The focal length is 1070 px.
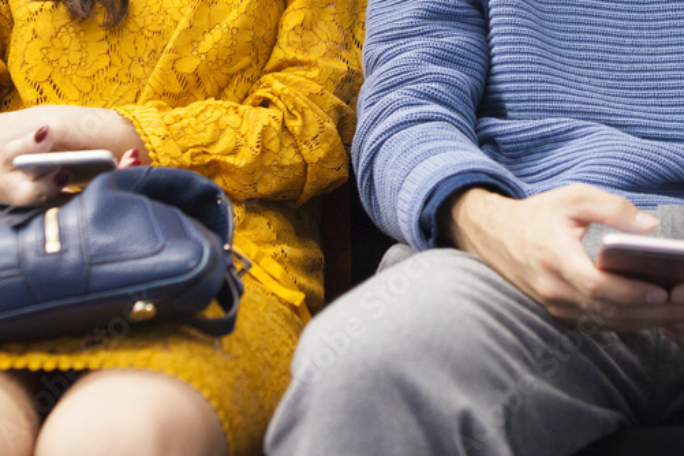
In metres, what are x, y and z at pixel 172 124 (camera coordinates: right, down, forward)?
(-0.20, -0.12, 1.28)

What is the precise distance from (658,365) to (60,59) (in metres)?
0.85

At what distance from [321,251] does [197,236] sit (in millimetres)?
479

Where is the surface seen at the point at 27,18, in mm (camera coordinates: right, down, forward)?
(-412, -276, 1424)

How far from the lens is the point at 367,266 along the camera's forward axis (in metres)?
1.64

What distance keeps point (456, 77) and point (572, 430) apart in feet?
1.40

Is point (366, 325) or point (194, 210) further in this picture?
point (194, 210)

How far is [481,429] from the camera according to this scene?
2.94ft

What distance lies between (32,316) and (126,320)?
90 millimetres

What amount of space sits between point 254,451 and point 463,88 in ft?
1.51

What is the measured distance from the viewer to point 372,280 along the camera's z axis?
1.01 metres

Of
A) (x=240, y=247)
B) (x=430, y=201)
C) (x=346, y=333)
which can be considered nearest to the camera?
(x=346, y=333)

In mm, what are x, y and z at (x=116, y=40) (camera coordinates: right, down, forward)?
(-295, -247, 1414)

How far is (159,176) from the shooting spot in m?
1.05

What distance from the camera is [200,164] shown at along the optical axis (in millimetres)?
1270

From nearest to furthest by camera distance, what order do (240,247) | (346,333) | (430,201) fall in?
(346,333), (430,201), (240,247)

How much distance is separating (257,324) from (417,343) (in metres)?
0.30

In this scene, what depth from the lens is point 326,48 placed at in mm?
1420

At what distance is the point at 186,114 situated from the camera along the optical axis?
4.27ft

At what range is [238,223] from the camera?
1327mm

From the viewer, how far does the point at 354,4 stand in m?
1.49

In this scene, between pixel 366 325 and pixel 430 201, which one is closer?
pixel 366 325

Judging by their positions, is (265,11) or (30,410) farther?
(265,11)
